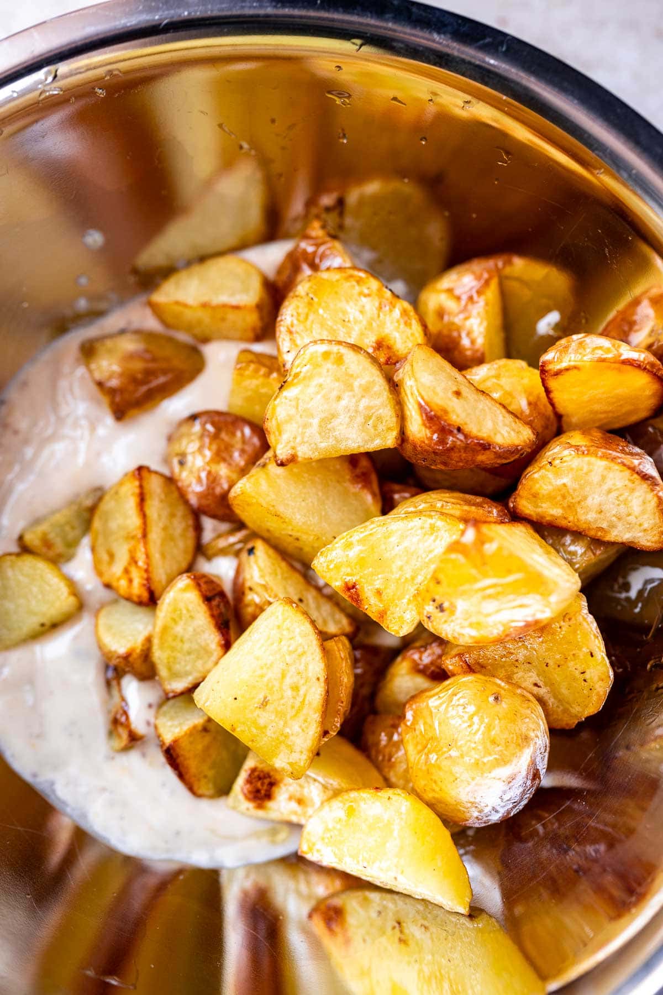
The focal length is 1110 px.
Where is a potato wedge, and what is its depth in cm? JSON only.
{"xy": [273, 687], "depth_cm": 25.9}
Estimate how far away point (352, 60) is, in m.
0.27
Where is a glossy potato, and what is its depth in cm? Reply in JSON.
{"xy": [474, 747], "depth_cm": 25.2}
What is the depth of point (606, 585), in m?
0.28
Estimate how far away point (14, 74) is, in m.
0.27
